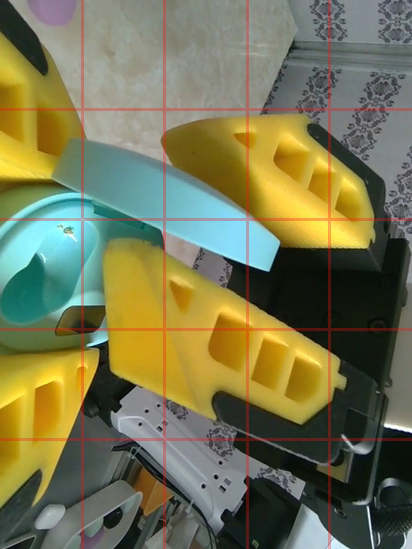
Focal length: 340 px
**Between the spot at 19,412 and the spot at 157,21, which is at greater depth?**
spot at 157,21

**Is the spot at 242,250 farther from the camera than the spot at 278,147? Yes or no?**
no

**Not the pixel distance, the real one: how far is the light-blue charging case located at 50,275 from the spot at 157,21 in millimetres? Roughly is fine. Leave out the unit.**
507

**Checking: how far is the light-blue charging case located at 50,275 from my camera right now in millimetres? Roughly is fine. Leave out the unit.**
79

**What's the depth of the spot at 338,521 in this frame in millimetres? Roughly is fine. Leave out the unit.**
193

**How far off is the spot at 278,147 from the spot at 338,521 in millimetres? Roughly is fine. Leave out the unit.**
214

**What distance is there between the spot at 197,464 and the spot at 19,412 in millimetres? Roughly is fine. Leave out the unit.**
418

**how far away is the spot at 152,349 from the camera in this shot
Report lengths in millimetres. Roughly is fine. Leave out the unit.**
72

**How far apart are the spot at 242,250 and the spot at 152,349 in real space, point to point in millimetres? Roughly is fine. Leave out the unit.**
28

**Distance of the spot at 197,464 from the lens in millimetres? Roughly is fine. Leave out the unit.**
418

